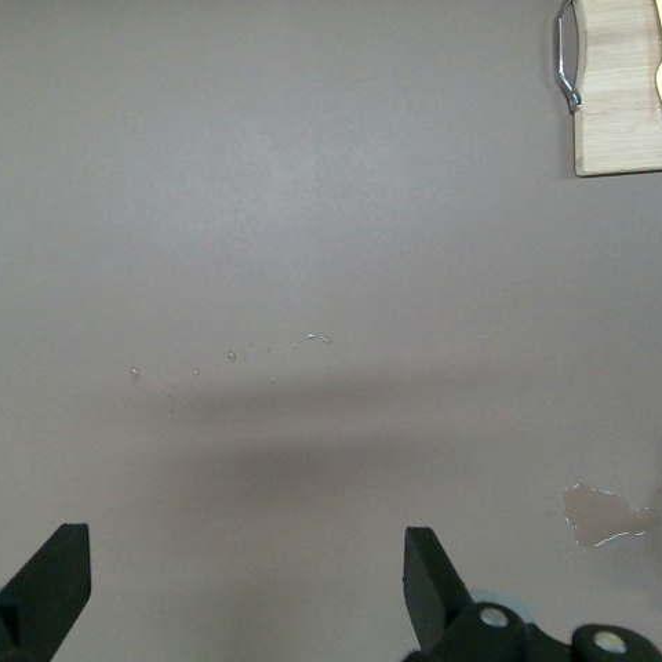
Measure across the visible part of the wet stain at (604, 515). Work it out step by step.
Physical size ≈ 9.4 cm
Edge pixels: (566, 515), (657, 515)
Size in pixels = 657 − 566 = 91 px
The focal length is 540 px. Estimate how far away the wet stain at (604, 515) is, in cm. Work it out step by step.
Depth = focal length × physical size / size in pixels = 540 × 9.4 / 91 = 55.8 cm
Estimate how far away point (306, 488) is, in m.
0.568
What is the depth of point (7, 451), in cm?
57.7
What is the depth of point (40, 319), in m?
0.553
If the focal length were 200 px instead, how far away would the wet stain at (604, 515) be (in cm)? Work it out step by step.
Depth = focal length × physical size / size in pixels = 200 × 9.4 / 91 = 20.7 cm
